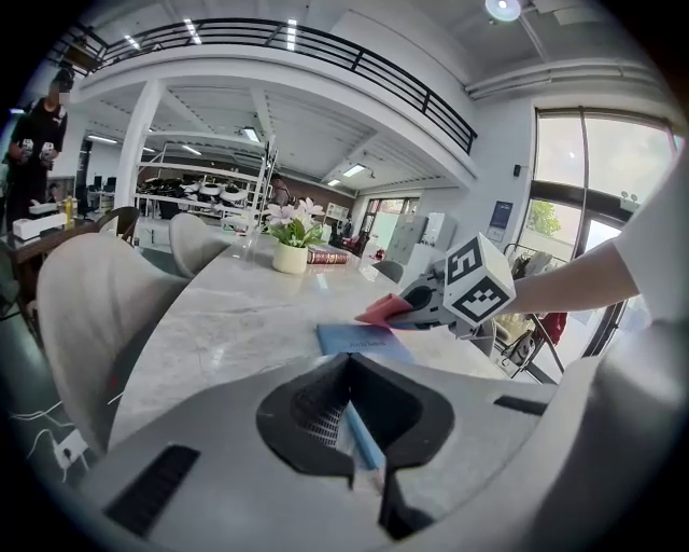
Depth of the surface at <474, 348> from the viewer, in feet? The depth is 1.2 feet.
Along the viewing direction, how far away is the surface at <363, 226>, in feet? Roughly 17.2 feet from the viewpoint.
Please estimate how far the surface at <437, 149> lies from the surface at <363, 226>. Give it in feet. Around 11.0 feet, point to point.
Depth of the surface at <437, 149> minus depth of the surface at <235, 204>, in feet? Just about 0.9 feet.
